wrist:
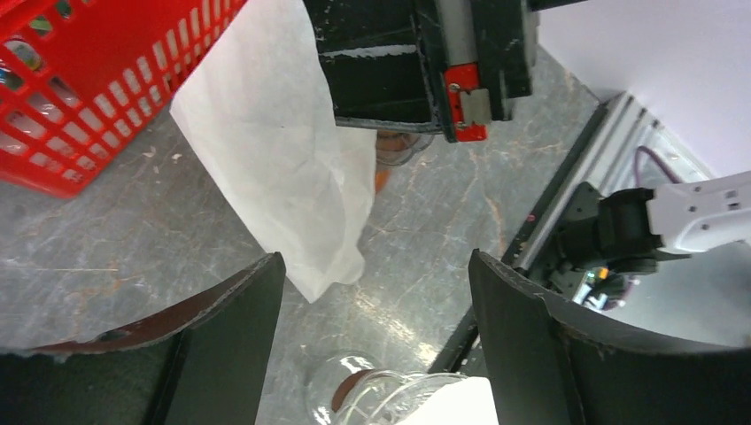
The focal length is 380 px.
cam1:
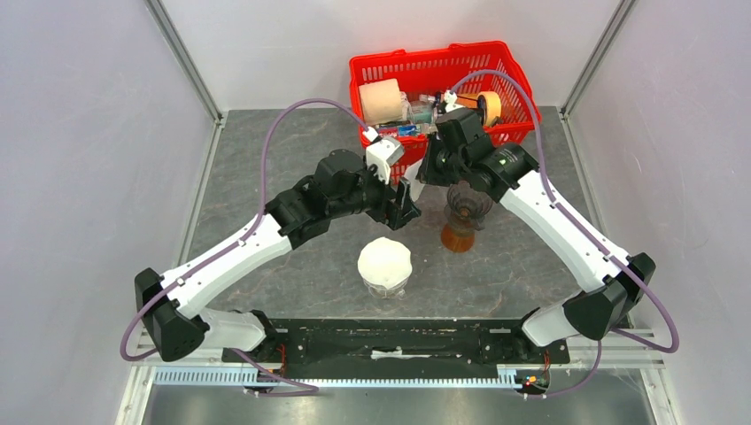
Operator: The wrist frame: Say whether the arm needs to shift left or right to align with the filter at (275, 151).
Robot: Left, that's it.
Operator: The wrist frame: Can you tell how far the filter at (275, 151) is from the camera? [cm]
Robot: That's 14.9 centimeters.
